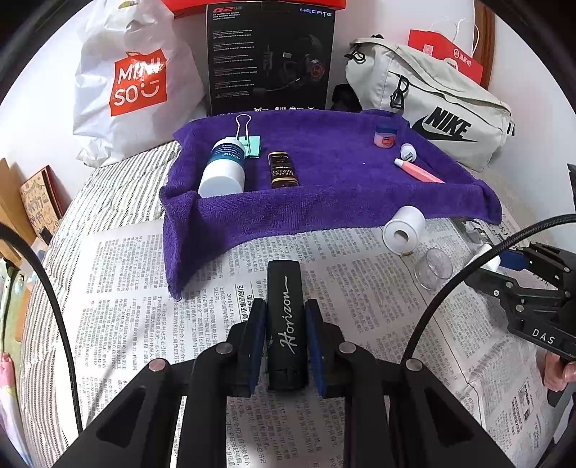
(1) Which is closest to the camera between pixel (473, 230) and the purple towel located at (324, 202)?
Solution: purple towel located at (324, 202)
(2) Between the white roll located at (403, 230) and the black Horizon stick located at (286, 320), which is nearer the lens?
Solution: black Horizon stick
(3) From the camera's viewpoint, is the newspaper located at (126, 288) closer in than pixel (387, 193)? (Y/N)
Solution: Y
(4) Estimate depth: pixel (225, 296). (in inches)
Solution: 5.2
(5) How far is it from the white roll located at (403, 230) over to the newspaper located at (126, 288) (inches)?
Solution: 8.0
